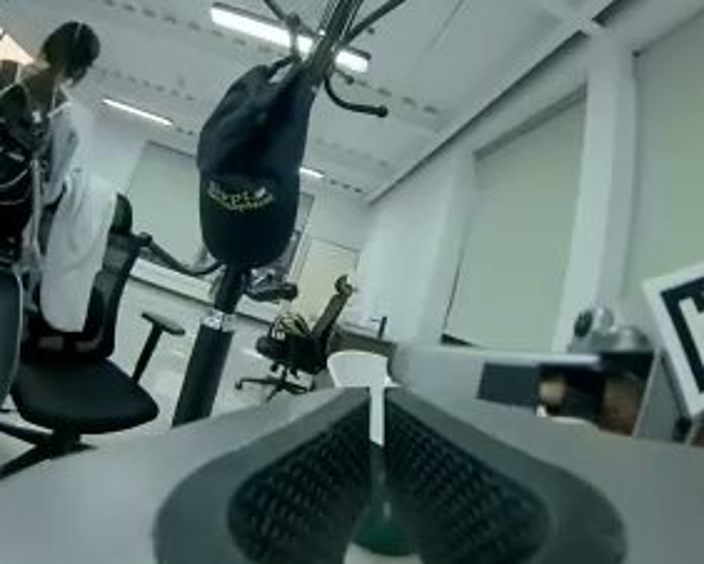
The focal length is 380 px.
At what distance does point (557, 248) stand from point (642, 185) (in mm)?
688

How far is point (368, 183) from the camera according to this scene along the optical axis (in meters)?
4.274

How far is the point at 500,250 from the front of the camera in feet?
8.537

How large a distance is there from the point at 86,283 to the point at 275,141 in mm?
1423

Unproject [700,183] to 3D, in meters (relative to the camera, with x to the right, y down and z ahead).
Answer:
(1.334, -0.313, 1.076)

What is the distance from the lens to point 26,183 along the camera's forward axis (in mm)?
831

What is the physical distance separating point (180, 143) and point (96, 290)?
370.6 cm

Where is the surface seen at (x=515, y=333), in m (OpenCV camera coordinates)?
(1.008, 0.345, 2.259)

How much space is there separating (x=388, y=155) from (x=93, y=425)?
388.1 centimetres

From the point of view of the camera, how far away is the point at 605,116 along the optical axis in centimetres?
147.7

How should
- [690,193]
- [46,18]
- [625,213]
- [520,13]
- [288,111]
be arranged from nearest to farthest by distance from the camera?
[288,111] → [690,193] → [625,213] → [520,13] → [46,18]

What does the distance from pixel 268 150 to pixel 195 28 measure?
142.24 inches

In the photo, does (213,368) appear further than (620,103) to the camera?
No

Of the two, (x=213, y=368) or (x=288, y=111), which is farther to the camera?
(x=213, y=368)

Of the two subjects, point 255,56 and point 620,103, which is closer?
point 620,103

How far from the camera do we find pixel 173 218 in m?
4.553

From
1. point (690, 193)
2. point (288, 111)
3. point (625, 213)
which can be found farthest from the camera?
point (625, 213)

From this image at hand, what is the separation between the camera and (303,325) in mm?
3251

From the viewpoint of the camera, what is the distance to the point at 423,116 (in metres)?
3.323

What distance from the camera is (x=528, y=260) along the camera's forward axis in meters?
2.267

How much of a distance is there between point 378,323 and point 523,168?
1.957 m

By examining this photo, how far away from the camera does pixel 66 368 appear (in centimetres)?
135.6

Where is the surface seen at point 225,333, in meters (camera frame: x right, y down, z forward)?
(-0.179, 0.076, 0.538)
